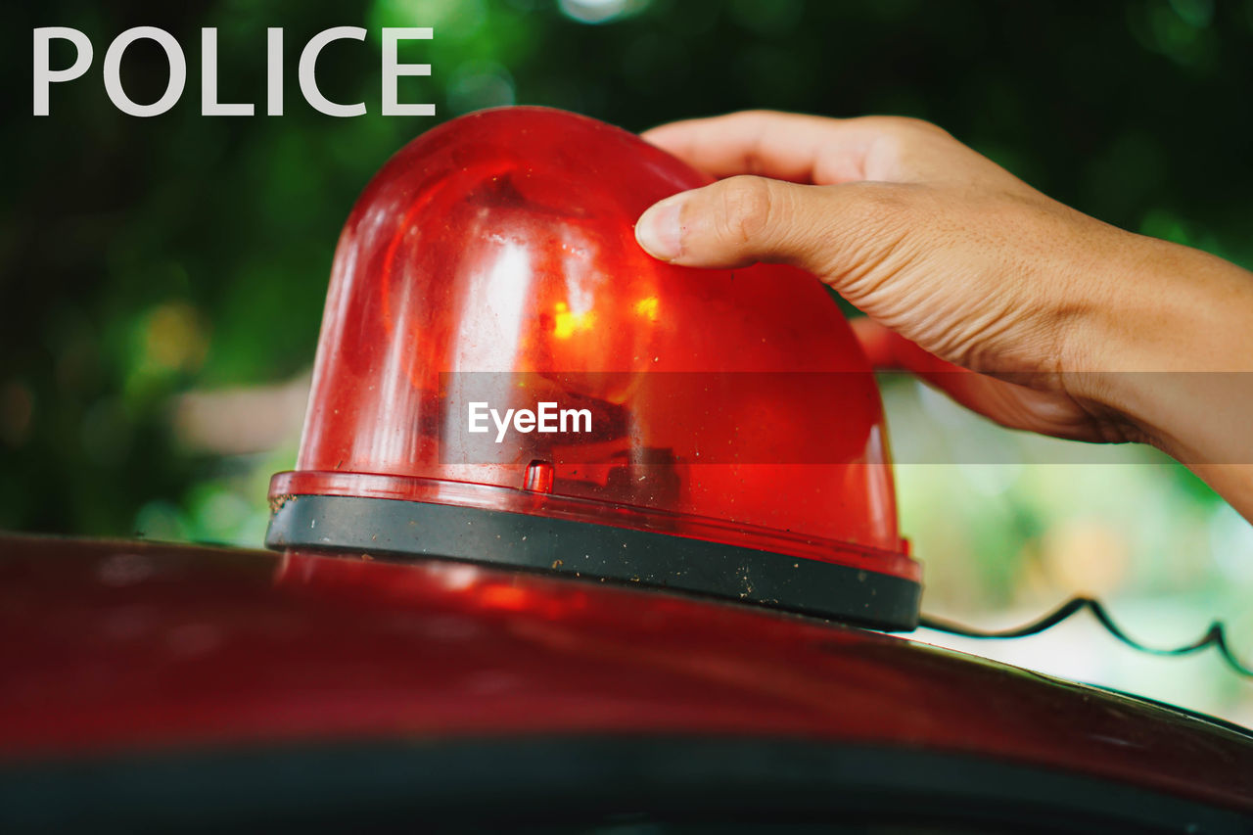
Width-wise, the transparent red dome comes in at 5.3 inches.
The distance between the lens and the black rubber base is 11.3 inches.
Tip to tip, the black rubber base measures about 5.7 inches.
